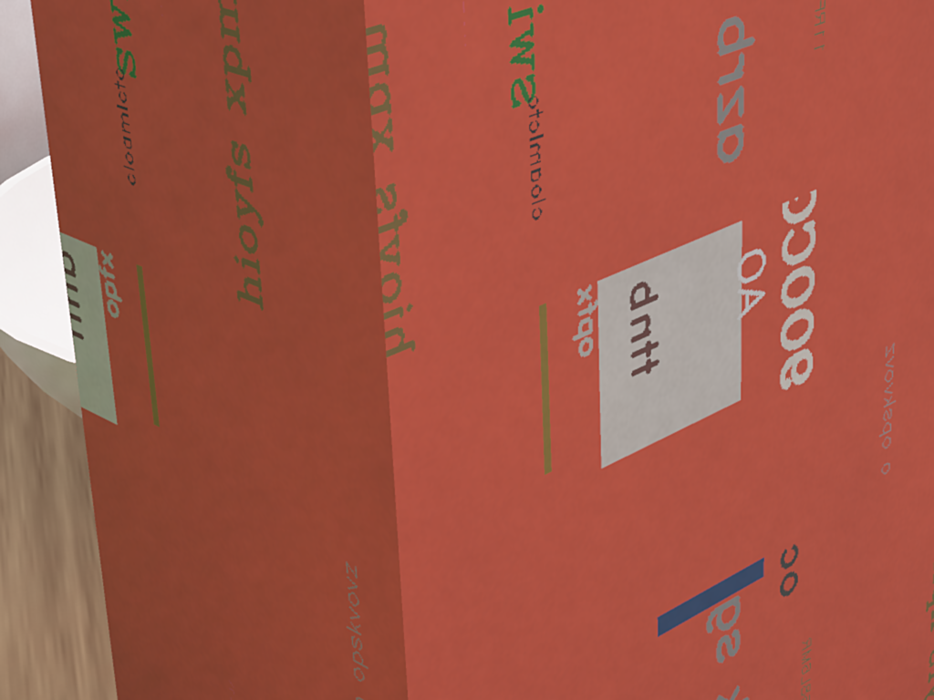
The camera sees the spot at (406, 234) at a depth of 8 in.
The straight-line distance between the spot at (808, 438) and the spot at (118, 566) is 3 in.
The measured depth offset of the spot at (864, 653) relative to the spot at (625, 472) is 2 in.
